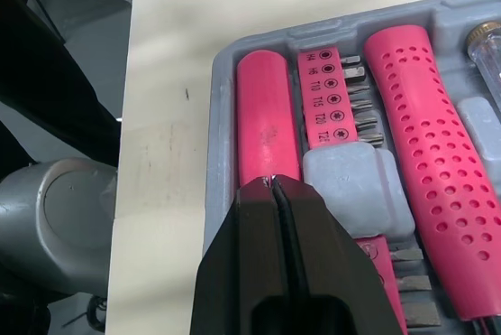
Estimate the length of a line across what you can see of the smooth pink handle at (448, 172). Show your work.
True size ≈ 2.3 cm
Endpoints: (407, 189), (479, 161)
Size in the image = √((479 - 407)² + (189 - 161)²) = 77 px
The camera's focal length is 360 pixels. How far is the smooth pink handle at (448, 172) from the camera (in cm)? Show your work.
Distance = focal length · true size / size in the image = 360 · 2.3 / 77 = 10.8 cm
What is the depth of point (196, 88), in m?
0.18
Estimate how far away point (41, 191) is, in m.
0.25
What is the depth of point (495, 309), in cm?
8.9
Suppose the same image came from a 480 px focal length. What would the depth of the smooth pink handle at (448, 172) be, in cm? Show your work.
Distance = focal length · true size / size in the image = 480 · 2.3 / 77 = 14.3 cm
